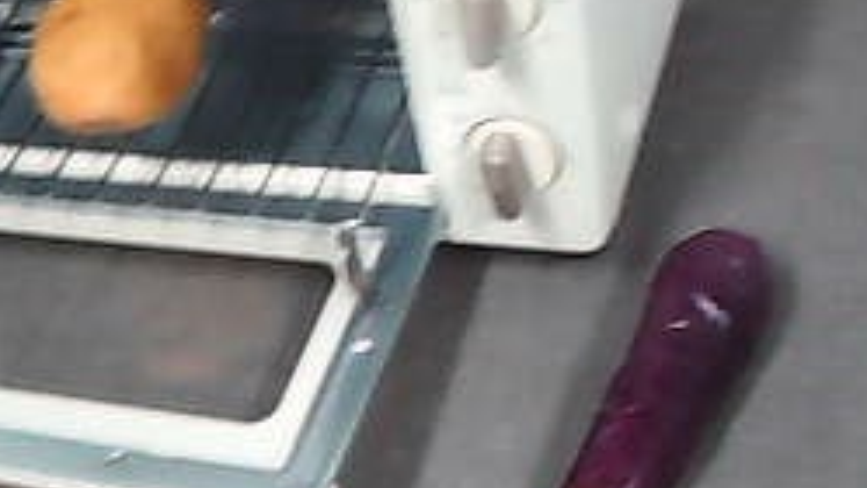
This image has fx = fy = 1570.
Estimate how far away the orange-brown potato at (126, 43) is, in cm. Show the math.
Physical size ≈ 6.7 cm
Endpoints: (38, 22), (200, 62)
Size in the image = √((200 - 38)² + (62 - 22)²) = 167 px
Distance = focal length · physical size / size in the image = 1570 · 6.7 / 167 = 63.0 cm
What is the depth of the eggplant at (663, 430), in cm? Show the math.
Physical size ≈ 3.7 cm
Endpoints: (603, 403), (698, 446)
Size in the image = √((698 - 603)² + (446 - 403)²) = 104 px
Distance = focal length · physical size / size in the image = 1570 · 3.7 / 104 = 55.9 cm
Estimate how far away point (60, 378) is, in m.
0.681
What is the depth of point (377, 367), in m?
0.586
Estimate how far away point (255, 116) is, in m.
0.704
